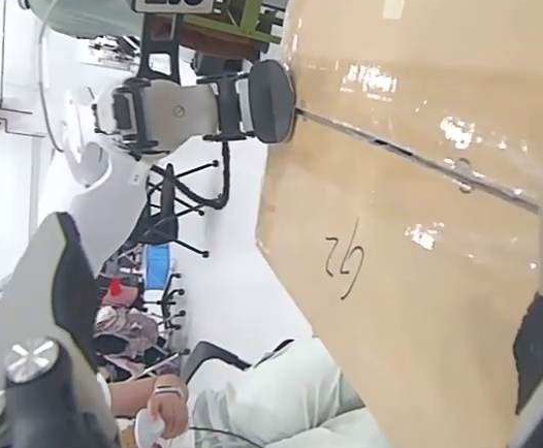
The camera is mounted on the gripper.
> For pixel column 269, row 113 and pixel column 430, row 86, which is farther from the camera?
pixel column 269, row 113
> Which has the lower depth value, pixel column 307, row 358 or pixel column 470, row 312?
pixel column 470, row 312
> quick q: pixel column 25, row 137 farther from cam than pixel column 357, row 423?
yes
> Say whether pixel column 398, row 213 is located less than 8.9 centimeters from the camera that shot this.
no
